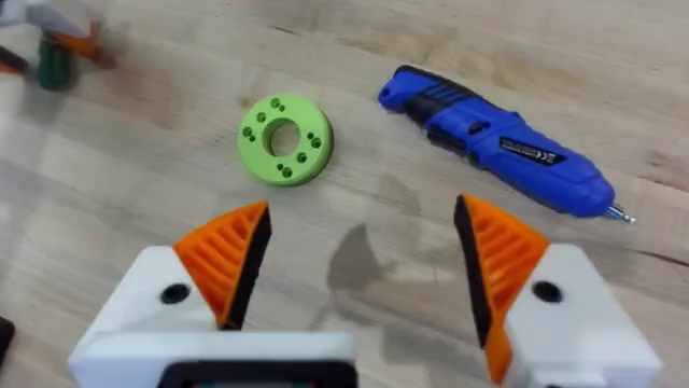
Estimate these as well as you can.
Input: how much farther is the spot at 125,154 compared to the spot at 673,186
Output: 8.7 centimetres.
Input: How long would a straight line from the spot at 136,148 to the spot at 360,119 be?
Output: 24.0 centimetres.
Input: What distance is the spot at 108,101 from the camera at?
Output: 43.0 centimetres.
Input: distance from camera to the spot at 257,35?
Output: 41.3 centimetres.
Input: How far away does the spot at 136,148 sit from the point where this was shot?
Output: 41.7 centimetres.
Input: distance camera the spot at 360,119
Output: 38.2 centimetres.
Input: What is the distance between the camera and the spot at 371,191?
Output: 37.0 centimetres.
